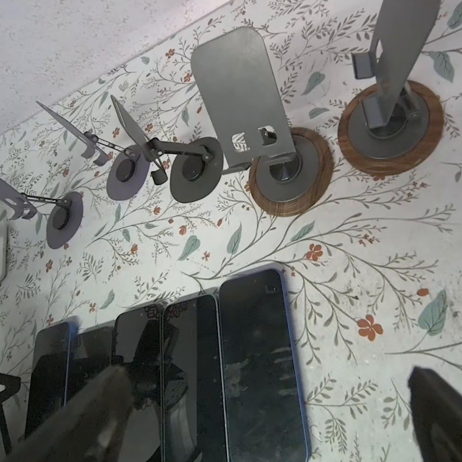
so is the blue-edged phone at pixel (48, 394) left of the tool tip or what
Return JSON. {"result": true}
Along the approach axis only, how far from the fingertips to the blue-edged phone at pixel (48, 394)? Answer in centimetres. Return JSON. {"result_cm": 18.3}
